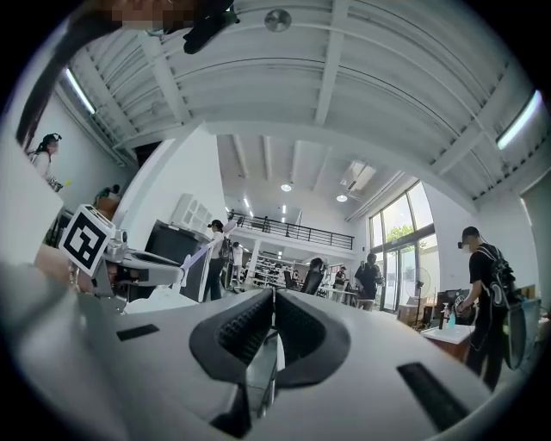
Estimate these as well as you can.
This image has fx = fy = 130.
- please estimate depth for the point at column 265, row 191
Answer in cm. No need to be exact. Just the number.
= 751
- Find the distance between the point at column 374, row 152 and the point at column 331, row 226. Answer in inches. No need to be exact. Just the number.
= 250
